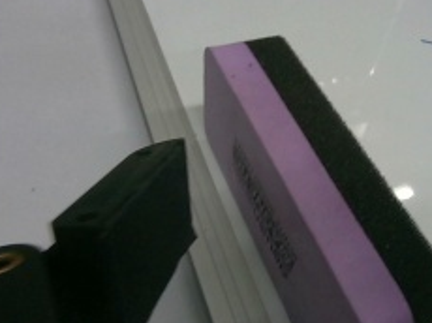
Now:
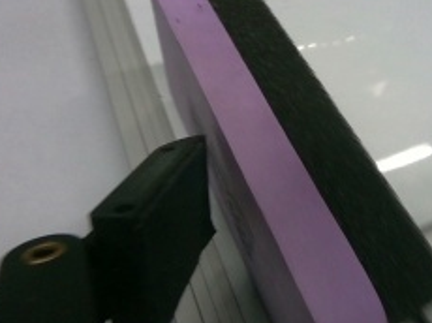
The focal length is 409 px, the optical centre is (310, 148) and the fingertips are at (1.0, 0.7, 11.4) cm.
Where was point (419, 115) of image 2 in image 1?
[418, 160]
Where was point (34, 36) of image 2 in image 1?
[77, 78]
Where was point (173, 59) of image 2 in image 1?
[221, 106]
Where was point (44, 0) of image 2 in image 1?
[85, 47]
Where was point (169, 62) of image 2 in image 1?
[212, 108]
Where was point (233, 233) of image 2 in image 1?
[265, 256]
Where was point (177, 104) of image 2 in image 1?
[212, 142]
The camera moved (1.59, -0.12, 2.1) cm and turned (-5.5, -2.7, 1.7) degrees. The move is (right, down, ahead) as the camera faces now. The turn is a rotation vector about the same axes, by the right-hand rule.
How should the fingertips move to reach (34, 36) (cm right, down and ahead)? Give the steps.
Same point in image 1: (77, 78)
Lens distortion: small
With the camera's turn undone = (77, 78) rotated by (5.5, 2.7, -1.7) degrees = (95, 46)
Parallax in x = 95 − 34 = 61 px
Pixels from centre = 95 − 310 = -215 px
Depth = (focal length × move right − pixels from centre × move ahead) ÷ parallax = (409 × 1.59 − (-215) × 2.1) ÷ 61 = (650.31 − (-451.5)) ÷ 61 = 1101.81 ÷ 61 = 18.1 cm
Right of the camera ≈ -12.4 cm
Down from the camera ≈ -5.0 cm
From the fingertips = (right, down, depth) − fingertips = (-12.4, -5.0, 18.1) − (1.0, 0.7, 11.4) = (-13.4, -5.7, 6.7) cm
Is that point where the fingertips would close? no
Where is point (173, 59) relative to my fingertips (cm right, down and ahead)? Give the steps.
Same point in image 1: (221, 106)
Lens distortion: small
With the camera's turn undone = (221, 106) rotated by (5.5, 2.7, -1.7) degrees = (238, 69)
Parallax in x = 238 − 173 = 65 px
Pixels from centre = 238 − 310 = -72 px
Depth = (focal length × move right − pixels from centre × move ahead) ÷ parallax = (409 × 1.59 − (-72) × 2.1) ÷ 65 = (650.31 − (-151.2)) ÷ 65 = 801.51 ÷ 65 = 12.3 cm
Right of the camera = (x − centre x) × depth ÷ focal length = (173 − 310) × 12.3 ÷ 409 = -4.1 cm
Down from the camera = (y − centre y) × depth ÷ focal length = (59 − 148) × 12.3 ÷ 409 = -2.7 cm
From the fingertips = (right, down, depth) − fingertips = (-4.1, -2.7, 12.3) − (1.0, 0.7, 11.4) = (-5.1, -3.4, 0.9) cm
Is that point where the fingertips would close? no
